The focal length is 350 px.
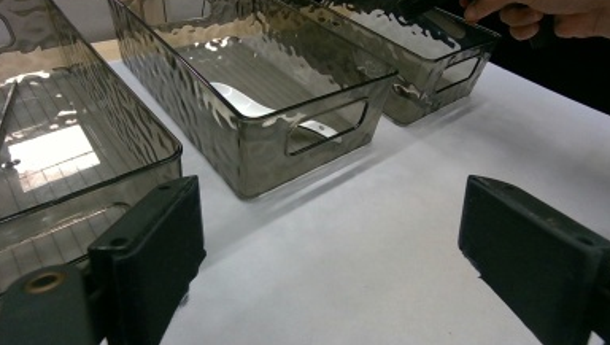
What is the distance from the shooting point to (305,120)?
0.242 metres

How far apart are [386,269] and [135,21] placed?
28.9 cm

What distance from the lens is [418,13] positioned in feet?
1.206

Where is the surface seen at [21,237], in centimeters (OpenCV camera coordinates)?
(-11.9, 2.7, 14.4)

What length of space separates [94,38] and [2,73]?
12.2cm

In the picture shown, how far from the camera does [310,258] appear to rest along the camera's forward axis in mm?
234

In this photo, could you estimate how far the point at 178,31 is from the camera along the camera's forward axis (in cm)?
41.0

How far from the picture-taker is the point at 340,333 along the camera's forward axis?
7.88 inches

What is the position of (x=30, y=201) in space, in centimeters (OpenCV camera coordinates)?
(-18.5, 1.9, 23.1)

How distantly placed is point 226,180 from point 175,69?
9.4cm

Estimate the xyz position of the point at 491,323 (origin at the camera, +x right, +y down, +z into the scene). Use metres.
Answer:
(0.118, 0.096, 0.217)

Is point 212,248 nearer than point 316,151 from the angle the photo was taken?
Yes

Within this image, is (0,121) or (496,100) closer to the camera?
(0,121)

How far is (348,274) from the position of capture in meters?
0.229

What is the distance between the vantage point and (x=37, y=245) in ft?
0.678

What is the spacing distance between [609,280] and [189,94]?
25.8 cm

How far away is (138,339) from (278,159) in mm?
190

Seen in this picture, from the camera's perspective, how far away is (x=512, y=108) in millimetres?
433

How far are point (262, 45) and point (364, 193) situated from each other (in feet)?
0.789

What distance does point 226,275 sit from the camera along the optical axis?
8.49 inches

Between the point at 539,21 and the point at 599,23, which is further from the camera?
the point at 539,21

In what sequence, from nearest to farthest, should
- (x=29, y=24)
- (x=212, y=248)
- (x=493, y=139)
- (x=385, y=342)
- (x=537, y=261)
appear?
(x=537, y=261) < (x=385, y=342) < (x=212, y=248) < (x=29, y=24) < (x=493, y=139)

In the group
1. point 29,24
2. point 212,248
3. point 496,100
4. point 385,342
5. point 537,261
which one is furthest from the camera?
point 496,100
